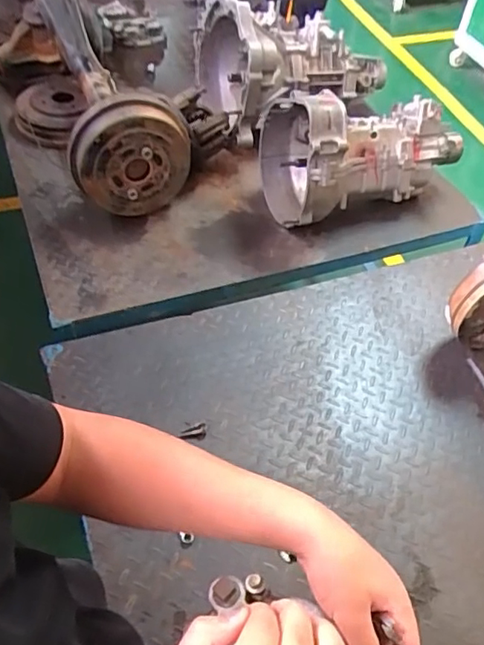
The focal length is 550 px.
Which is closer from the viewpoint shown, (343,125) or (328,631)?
(328,631)

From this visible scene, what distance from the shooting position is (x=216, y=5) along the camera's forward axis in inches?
53.10

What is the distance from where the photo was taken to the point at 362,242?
4.203 feet

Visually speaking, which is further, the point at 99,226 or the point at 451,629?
the point at 99,226

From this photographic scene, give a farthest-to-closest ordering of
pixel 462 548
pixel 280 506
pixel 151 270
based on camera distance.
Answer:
pixel 151 270, pixel 462 548, pixel 280 506

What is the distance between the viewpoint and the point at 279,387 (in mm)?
1039

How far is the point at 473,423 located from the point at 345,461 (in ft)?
0.91

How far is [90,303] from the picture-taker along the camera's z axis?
3.730 ft

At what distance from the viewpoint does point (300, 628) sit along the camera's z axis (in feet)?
0.96

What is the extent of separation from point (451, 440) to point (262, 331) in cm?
41.9

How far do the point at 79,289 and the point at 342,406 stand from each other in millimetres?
593

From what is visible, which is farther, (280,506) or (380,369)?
(380,369)

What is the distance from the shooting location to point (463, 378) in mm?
1070

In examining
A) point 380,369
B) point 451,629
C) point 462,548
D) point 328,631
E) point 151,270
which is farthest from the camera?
point 151,270

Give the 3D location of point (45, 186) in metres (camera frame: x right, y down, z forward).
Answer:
(-0.477, -0.326, 1.369)

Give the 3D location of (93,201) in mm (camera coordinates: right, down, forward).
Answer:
(-335, -271, 1267)

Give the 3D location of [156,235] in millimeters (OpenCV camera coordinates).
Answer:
(-196, -198, 1283)

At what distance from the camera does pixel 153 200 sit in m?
1.29

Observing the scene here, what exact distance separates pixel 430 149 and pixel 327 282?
1.348 ft

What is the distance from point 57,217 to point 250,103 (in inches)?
21.73

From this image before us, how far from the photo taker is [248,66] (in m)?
1.38

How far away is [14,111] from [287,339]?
1.01m

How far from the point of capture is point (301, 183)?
4.549 feet
